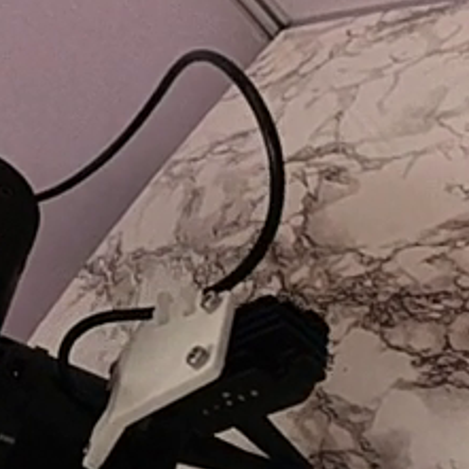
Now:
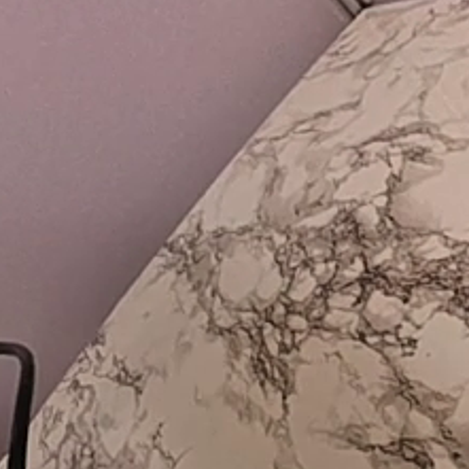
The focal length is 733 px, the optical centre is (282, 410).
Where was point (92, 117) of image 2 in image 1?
[13, 140]
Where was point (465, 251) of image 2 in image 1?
[380, 267]
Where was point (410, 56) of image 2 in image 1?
[327, 77]
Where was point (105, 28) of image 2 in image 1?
[26, 50]
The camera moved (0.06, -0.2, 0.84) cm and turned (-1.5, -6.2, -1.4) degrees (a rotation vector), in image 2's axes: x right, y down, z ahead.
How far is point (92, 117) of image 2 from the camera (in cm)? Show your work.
In image 1: (13, 140)
Lens distortion: too large to triangulate
Estimated depth ≈ 72.3 cm
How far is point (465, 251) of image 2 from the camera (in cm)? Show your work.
In image 1: (380, 267)
Lens distortion: too large to triangulate
Estimated depth ≈ 40.0 cm
